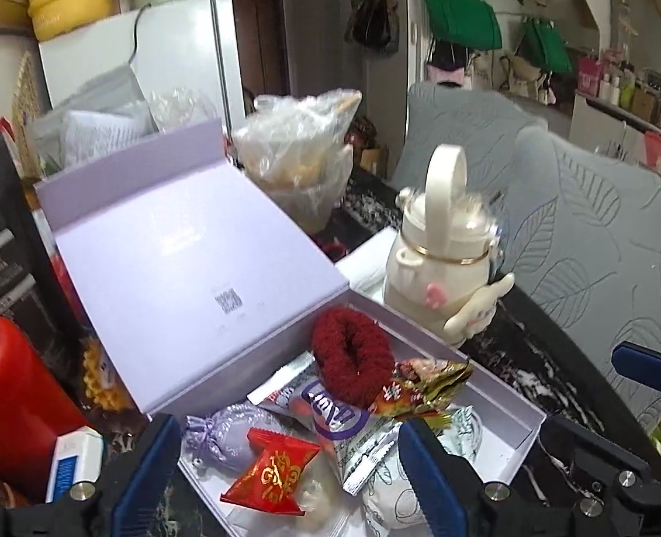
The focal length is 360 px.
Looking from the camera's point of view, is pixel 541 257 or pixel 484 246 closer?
pixel 484 246

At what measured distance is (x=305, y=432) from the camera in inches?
10.21

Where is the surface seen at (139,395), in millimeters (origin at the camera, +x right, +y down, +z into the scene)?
(-141, 91, 226)

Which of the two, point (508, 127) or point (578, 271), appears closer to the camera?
point (578, 271)

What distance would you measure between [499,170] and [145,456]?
810 millimetres

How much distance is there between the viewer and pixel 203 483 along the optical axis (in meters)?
0.23

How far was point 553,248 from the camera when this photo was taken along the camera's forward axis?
47.1cm

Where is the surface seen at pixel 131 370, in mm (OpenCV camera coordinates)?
(-151, 75, 235)

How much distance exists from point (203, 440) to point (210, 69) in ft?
2.95

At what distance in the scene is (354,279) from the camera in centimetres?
40.8

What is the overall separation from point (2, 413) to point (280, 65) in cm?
396.9

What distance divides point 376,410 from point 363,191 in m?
0.50

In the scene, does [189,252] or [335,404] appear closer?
[335,404]

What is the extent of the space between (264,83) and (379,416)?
12.724 feet

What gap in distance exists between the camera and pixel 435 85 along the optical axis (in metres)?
0.87

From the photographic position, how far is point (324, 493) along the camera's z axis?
0.694ft

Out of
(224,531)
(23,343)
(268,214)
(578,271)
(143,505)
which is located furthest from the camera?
(578,271)

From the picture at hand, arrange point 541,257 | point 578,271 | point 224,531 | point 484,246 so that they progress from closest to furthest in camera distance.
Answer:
point 224,531, point 484,246, point 578,271, point 541,257

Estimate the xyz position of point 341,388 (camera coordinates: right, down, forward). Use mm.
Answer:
(9, 91, 263)

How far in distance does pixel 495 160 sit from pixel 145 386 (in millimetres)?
786

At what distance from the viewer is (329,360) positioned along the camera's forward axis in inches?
11.11

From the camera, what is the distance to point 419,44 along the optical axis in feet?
5.25

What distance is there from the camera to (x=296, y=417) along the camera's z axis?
0.25 m
